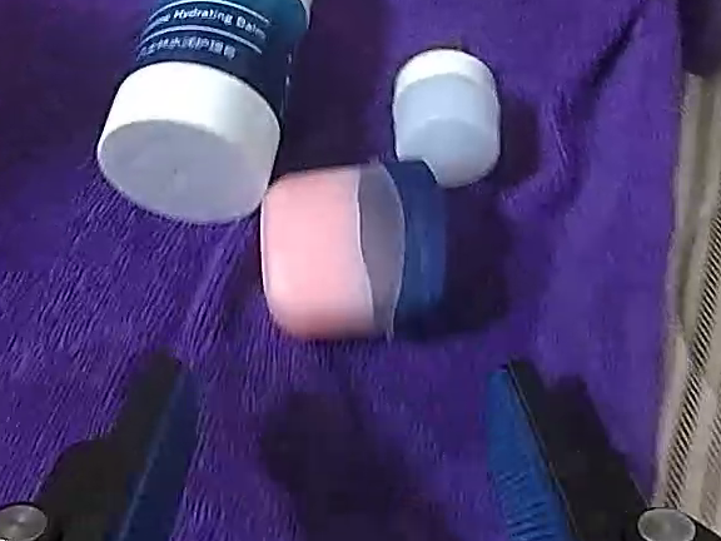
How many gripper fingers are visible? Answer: There are two gripper fingers visible.
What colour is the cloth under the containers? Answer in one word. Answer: Purple
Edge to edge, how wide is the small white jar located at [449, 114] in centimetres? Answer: 2
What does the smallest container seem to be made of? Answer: It seems to be made of plastic.
